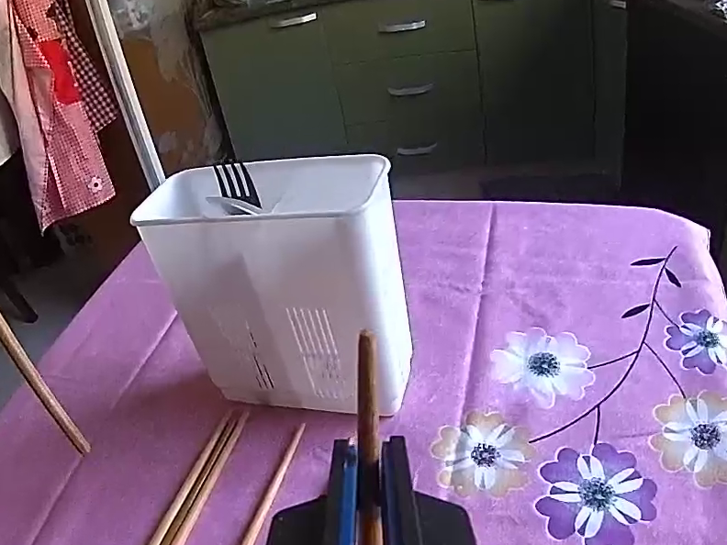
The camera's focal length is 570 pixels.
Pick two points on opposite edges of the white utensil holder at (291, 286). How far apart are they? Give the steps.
Real size ≈ 16.3 cm
Edge pixels: (258, 162), (286, 407)
Size in the image = √((286 − 258)² + (407 − 162)²) = 247 px
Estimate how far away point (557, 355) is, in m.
0.380
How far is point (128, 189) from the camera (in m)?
1.352
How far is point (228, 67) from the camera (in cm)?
169.8
